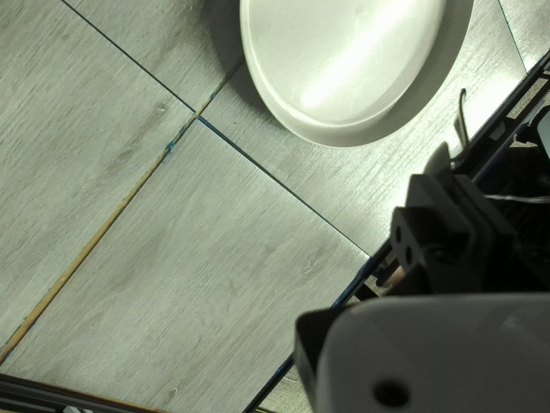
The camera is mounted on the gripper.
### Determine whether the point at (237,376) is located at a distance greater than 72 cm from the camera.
no

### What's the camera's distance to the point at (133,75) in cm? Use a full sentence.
The z-distance from the camera to the point at (133,75) is 32.1 cm.

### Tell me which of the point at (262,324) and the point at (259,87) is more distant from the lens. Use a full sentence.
Seen from the camera, of the point at (262,324) and the point at (259,87) the further one is the point at (262,324).

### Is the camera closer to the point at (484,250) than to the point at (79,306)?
yes

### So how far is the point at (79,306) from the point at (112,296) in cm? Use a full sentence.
Between the point at (79,306) and the point at (112,296), the distance is 3.0 cm.

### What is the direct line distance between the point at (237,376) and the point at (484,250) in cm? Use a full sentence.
From the point at (237,376) to the point at (484,250) it is 46.7 cm.

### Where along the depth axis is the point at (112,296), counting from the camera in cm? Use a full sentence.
The estimated depth of the point at (112,296) from the camera is 39.6 cm.

